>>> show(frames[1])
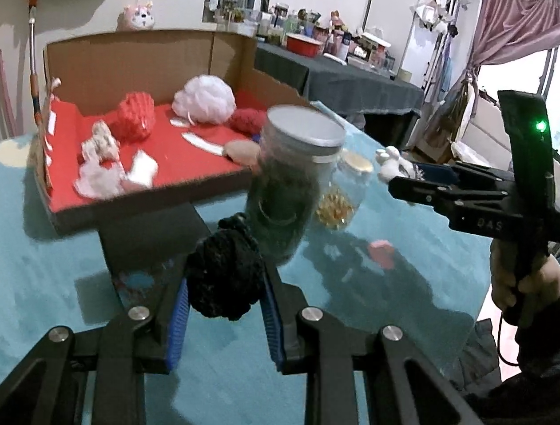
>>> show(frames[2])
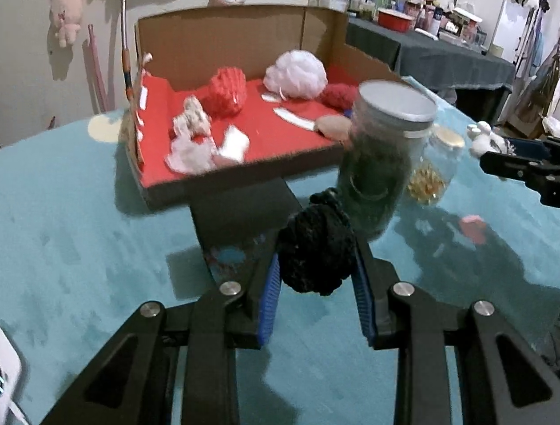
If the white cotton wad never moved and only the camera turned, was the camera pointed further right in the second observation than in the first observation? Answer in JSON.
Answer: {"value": "no"}
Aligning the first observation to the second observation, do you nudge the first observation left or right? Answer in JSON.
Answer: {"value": "right"}
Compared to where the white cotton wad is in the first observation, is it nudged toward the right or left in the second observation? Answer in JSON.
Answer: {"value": "right"}
